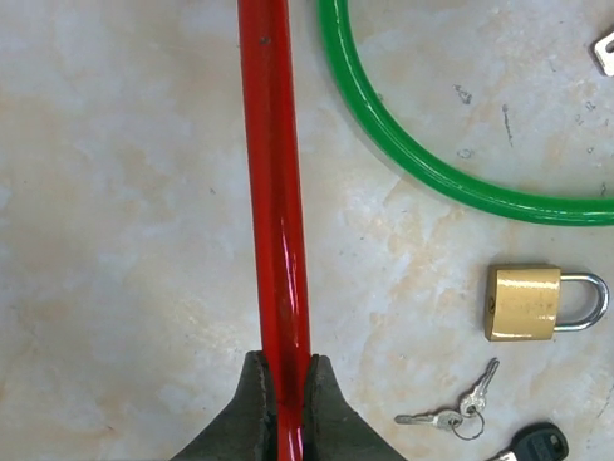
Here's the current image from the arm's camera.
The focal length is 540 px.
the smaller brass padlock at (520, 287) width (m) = 0.035
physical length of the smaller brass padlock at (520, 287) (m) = 0.061
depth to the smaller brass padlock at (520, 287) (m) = 0.252
